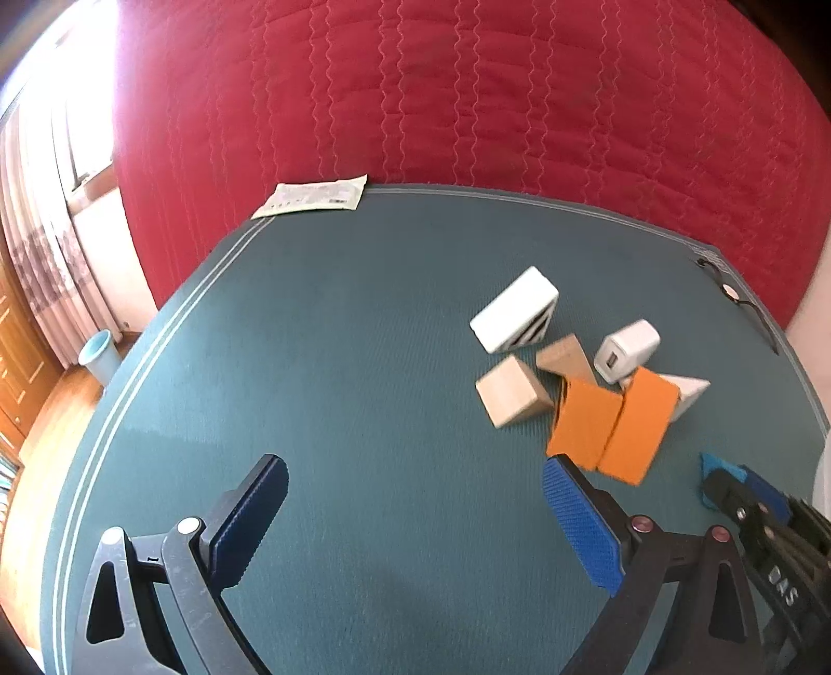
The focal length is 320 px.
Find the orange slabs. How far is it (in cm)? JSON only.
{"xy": [607, 425], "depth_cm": 13.9}
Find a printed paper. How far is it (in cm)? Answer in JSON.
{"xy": [311, 200], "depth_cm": 36.3}
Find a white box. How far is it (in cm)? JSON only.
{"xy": [513, 311], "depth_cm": 19.0}
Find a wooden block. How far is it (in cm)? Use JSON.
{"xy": [512, 394], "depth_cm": 16.1}
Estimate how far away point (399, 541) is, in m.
0.12
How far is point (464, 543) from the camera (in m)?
0.12
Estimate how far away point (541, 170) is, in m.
0.37
